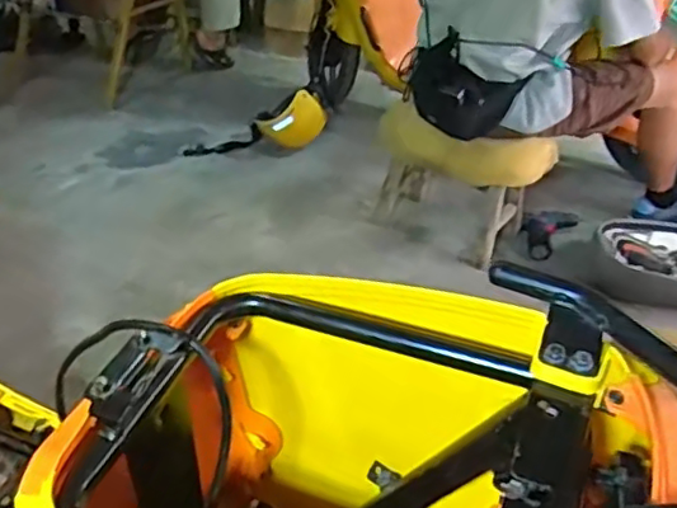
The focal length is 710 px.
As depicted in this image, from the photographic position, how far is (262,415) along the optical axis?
2.053 feet

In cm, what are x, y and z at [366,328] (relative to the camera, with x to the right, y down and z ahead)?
(1.9, 5.1, 49.2)

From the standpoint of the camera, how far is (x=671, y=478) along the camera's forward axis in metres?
0.367

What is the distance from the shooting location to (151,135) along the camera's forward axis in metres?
2.189

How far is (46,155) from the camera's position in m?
2.131

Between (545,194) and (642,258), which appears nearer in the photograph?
(642,258)

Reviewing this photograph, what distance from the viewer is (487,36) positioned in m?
1.456

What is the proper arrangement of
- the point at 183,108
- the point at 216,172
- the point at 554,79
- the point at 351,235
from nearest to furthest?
the point at 554,79, the point at 351,235, the point at 216,172, the point at 183,108

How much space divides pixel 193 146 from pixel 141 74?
0.630 metres

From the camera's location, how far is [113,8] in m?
2.429

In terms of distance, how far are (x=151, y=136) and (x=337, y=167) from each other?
0.575 metres

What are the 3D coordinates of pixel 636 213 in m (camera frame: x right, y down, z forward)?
(0.764, -0.102, 1.826)

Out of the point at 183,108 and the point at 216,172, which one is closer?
the point at 216,172

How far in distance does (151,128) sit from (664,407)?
80.20 inches

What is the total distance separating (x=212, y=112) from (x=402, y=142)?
1065mm

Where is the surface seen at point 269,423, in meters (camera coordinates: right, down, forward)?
(-0.061, 0.151, 0.636)

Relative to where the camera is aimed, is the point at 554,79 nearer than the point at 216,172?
Yes

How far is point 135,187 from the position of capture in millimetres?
1957

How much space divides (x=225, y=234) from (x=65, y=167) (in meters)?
0.615

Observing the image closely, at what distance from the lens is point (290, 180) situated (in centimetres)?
203.8

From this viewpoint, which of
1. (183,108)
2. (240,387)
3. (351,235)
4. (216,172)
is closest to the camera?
(240,387)

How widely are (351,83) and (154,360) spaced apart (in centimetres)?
209.0

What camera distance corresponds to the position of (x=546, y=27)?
1.437 meters
